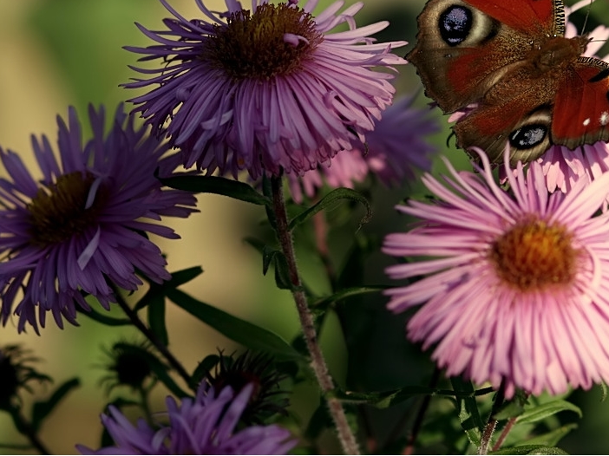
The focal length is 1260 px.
what is distance of the green leaf at <235, 327> to the camera
(in inches) Round it. It's about 7 inches away.
closest to cam between point <75, 166> and the purple aster flower at <527, 281>? The purple aster flower at <527, 281>, I think.
Is point <80, 152> in front of point <233, 127>, as seen from the camera? Answer yes or no. no
What's the distance between the flower center disc at <263, 42> and the purple aster flower at <527, 281> in inches? Round it. About 2 inches apart.
What's the length of the vector from the green leaf at <235, 327> to point <75, 166> in inches? Round it. Straight line: 2 inches.
What is the distance between the camera and the flower center disc at <263, 42> in inches? Round it. The flower center disc at <263, 42> sits about 7 inches away.
Estimate depth: point <68, 211>. (in inches) Round it. Somewhere near 8 inches.
How much distance lies between point <80, 152> and point <233, 127>, point to point in inches? Round it. I'd say 2 inches.
